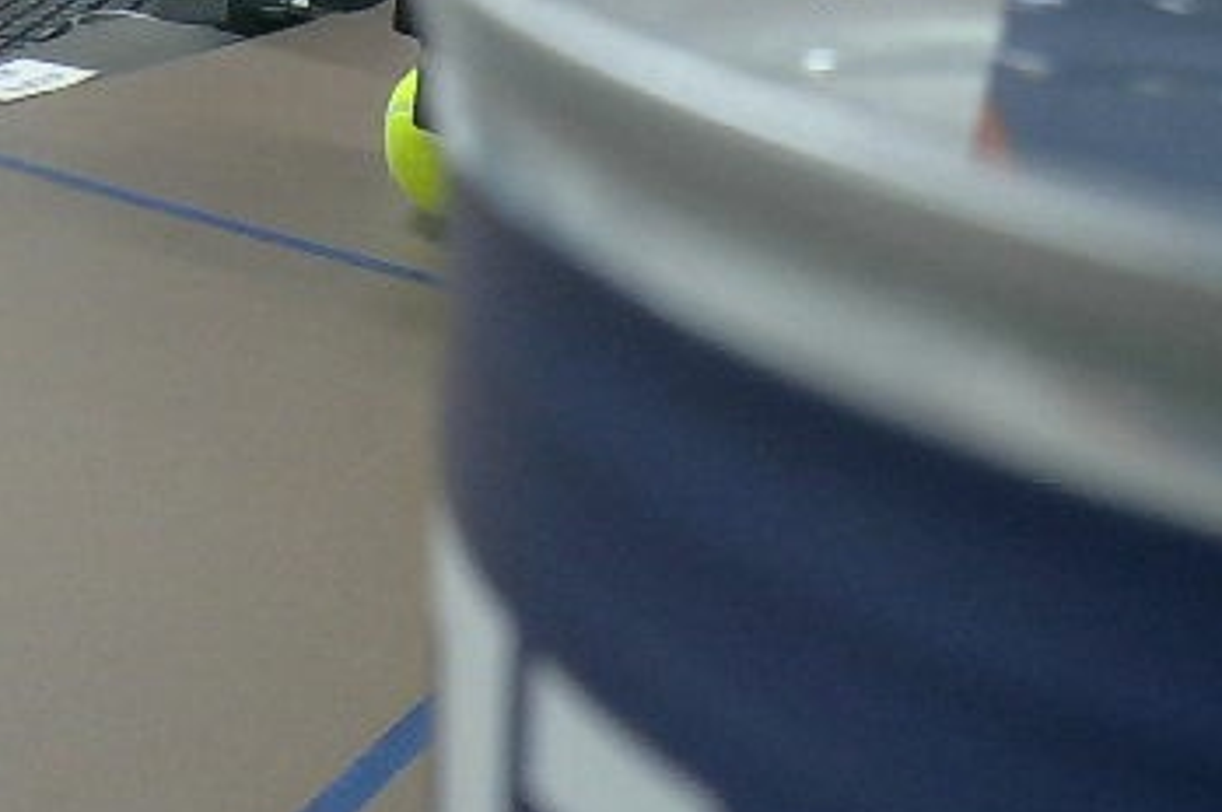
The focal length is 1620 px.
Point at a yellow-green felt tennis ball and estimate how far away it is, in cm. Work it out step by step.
Position in the image: (411, 148)
Edge pixels: (394, 88), (431, 216)
Apparent span = √((431 − 394)² + (216 − 88)²) = 133 px
True span ≈ 4.9 cm
Distance = focal length × true span ÷ apparent span = 1620 × 4.9 ÷ 133 = 59.7 cm
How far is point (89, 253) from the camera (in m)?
0.58
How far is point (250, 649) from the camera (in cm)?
38.7
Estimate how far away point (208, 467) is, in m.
0.46
